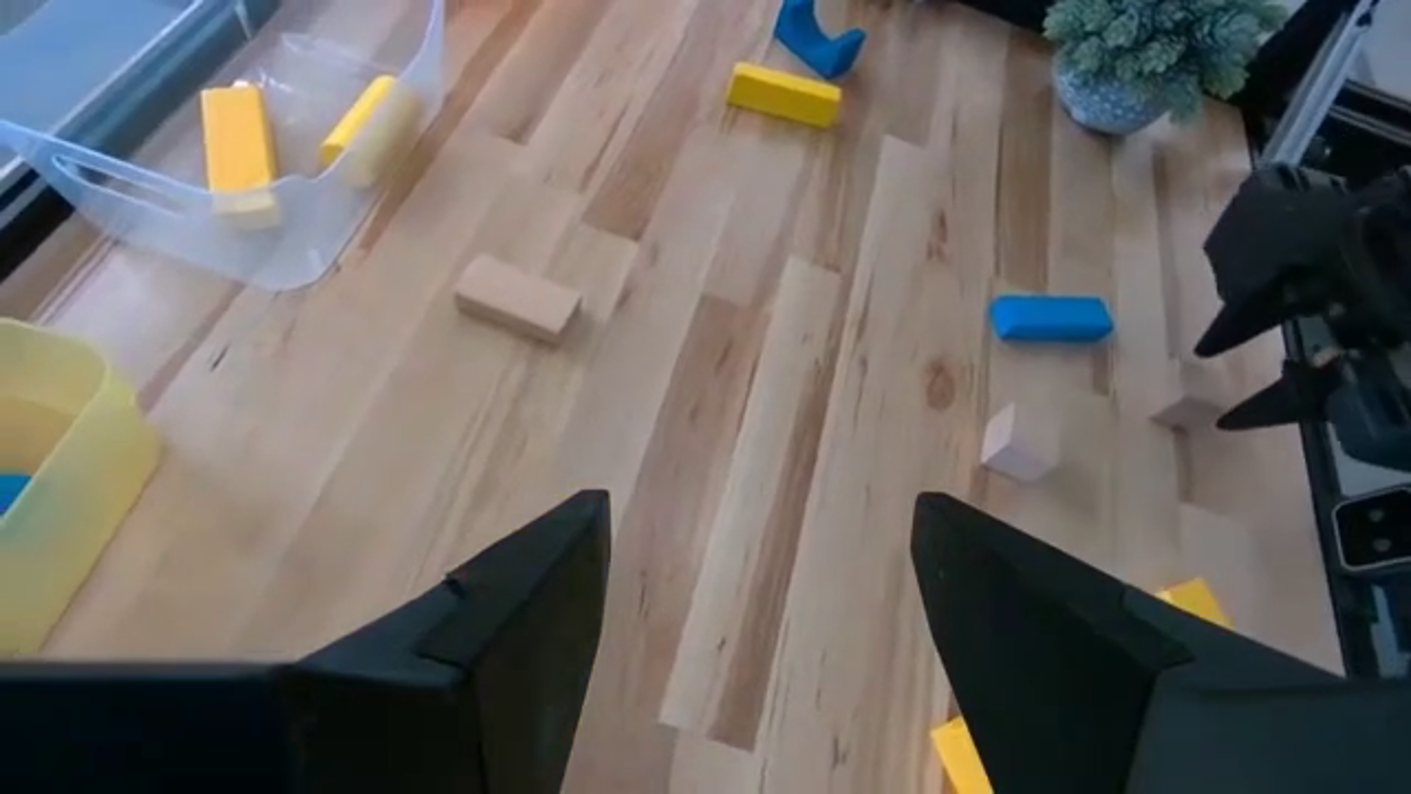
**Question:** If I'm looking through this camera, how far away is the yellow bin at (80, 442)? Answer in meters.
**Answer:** It's about 0.258 meters away.

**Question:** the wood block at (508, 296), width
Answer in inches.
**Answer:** 1.2 inches or so.

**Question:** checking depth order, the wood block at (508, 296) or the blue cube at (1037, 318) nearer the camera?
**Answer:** The closer one is the wood block.

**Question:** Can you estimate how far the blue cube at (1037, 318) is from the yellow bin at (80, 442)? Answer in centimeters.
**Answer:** Roughly 47.9 centimeters in a straight line.

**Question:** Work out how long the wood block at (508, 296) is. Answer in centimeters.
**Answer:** Around 6.2 centimeters long.

